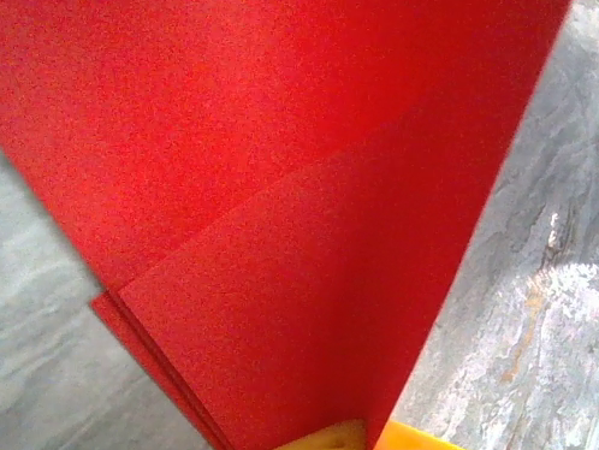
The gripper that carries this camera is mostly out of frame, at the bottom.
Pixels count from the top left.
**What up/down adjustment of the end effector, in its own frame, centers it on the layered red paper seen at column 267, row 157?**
up: 5.4 centimeters

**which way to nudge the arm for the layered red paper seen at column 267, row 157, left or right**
left

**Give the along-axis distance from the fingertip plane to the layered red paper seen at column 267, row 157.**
1.2 centimeters

